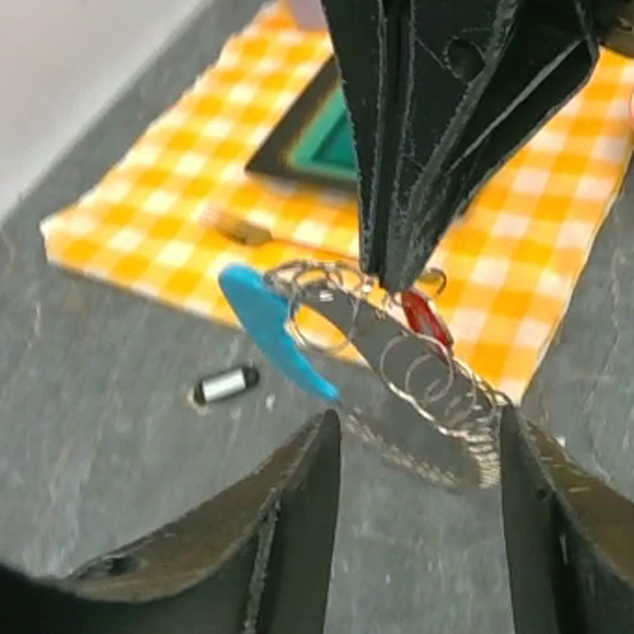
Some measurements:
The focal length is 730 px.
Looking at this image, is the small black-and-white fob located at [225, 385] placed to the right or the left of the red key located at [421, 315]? left
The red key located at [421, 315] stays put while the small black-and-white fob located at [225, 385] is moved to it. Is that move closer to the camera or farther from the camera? closer
